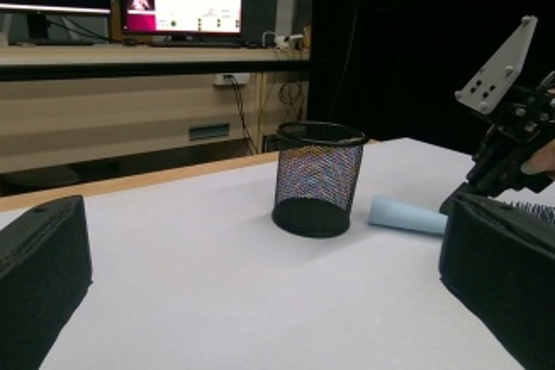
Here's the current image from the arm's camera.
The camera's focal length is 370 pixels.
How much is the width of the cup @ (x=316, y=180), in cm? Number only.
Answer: 7.8
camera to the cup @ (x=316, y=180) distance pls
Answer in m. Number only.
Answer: 0.348
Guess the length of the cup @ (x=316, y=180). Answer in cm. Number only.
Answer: 12.4
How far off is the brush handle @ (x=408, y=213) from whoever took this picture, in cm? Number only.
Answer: 37.6
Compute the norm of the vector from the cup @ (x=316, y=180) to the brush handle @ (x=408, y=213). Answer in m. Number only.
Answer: 0.110
